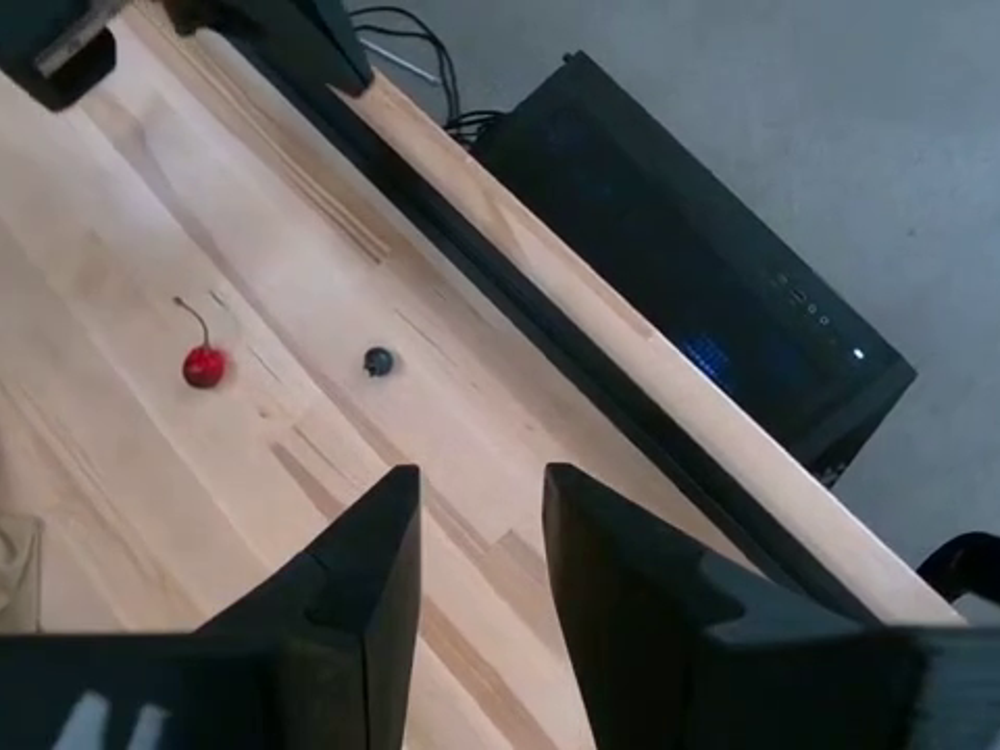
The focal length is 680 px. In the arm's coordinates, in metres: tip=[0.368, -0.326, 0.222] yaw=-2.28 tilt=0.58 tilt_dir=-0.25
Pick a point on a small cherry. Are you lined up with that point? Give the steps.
Small cherry: at (207, 361)
Where the gripper would land: (580, 484)
Gap right in the image: about -0.198 m
Gap up in the image: about 0.067 m
Image right, in the arm's axes = (cos(yaw), sin(yaw)) = (cos(-2.28), sin(-2.28)) = (-0.651, -0.759)
Image up, in the arm's axes = (-sin(yaw), cos(yaw)) = (0.759, -0.651)
Move = gap right * image right + gap up * image up = -0.198 * (-0.651, -0.759) + 0.067 * (0.759, -0.651) = (0.180, 0.107) m
Target = tip + move = (0.368, -0.326) + (0.180, 0.107) = (0.548, -0.219) m
Distance to move = sqrt(0.180^2 + 0.107^2) = 0.209 m
Lined up (within 0.02 m)? 0.209 >= 0.02, so no
